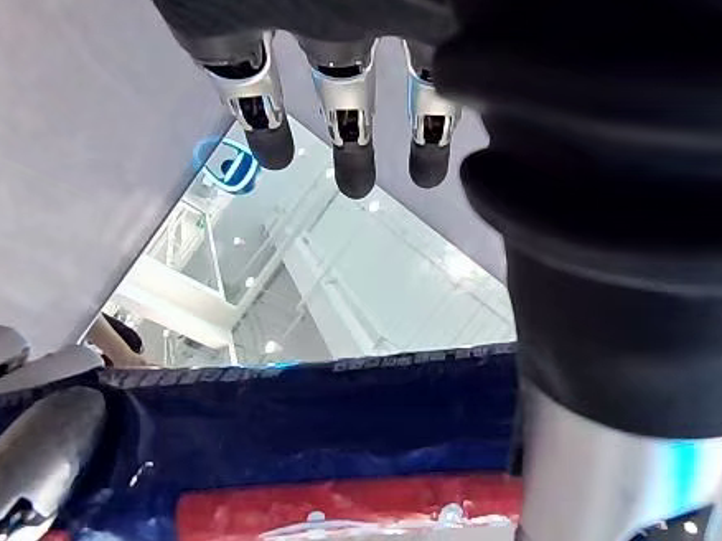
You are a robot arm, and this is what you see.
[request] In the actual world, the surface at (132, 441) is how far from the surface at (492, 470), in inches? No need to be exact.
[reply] 3 in or so.
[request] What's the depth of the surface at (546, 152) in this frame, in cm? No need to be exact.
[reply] Maybe 6 cm.
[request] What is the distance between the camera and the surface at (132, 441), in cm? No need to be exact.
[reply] 13 cm, roughly.
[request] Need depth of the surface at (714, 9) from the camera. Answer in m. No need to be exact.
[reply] I'd estimate 0.05 m.
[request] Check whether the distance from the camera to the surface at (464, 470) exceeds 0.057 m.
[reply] Yes.
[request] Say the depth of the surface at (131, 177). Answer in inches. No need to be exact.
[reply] Roughly 18 in.
